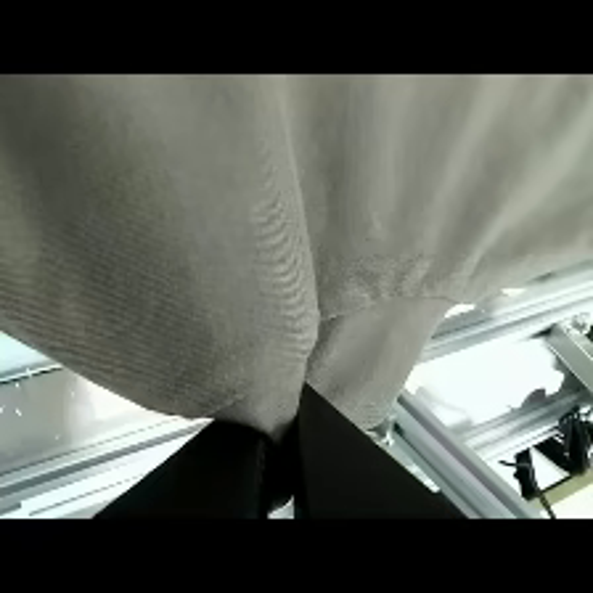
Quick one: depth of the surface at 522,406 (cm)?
54.2
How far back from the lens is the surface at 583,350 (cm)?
43.6
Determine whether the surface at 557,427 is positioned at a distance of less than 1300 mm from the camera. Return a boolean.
True
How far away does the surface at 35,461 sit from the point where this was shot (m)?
0.290
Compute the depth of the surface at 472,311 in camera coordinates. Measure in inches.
16.6
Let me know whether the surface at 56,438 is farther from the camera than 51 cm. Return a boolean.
False
